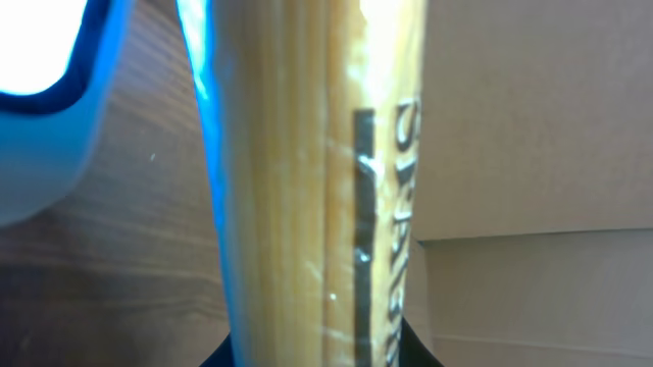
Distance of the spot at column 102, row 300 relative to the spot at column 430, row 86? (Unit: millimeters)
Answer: 265
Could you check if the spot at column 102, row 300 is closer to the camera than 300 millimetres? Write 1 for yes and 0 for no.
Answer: 1
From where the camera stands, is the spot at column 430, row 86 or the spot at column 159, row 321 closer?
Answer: spot at column 159, row 321
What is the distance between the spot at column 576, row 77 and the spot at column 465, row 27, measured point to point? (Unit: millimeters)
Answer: 115
